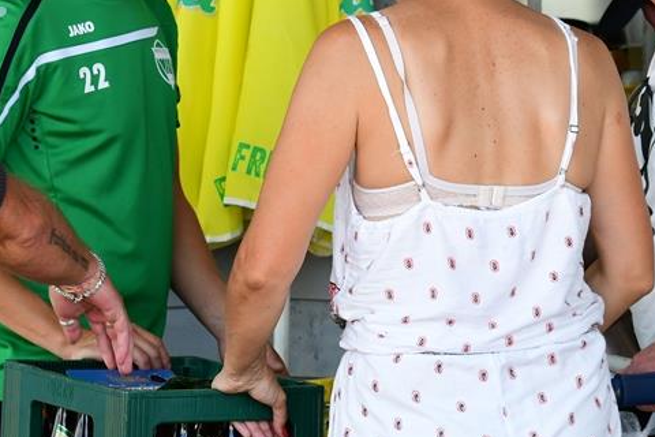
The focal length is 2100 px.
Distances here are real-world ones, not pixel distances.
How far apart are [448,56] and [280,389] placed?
0.91 meters

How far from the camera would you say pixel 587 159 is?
10.3ft

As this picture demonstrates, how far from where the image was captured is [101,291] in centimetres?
361

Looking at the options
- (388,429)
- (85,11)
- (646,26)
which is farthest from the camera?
(646,26)

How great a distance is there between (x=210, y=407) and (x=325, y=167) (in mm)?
837

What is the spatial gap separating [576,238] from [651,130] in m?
0.72

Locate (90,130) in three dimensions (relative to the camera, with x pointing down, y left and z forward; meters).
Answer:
(-0.17, 0.45, 3.96)

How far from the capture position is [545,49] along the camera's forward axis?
10.3 feet

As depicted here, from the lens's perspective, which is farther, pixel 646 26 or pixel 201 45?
pixel 646 26

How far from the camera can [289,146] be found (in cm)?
304

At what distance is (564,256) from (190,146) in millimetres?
1833

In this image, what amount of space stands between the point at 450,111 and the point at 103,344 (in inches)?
40.2

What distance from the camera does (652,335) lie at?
374cm

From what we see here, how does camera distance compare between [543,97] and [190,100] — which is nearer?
[543,97]

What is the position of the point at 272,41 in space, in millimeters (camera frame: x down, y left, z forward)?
(-390, 122, 4671)

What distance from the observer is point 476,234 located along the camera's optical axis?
3.04m

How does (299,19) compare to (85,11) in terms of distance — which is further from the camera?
(299,19)

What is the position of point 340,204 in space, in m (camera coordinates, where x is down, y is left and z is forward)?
(-0.02, -0.02, 3.16)

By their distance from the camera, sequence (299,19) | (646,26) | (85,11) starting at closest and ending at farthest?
(85,11)
(299,19)
(646,26)

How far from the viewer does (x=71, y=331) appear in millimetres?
3913

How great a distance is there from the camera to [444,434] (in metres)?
3.00

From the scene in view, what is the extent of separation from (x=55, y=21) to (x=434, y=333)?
1213mm

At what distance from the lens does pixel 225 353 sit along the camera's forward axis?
357 centimetres
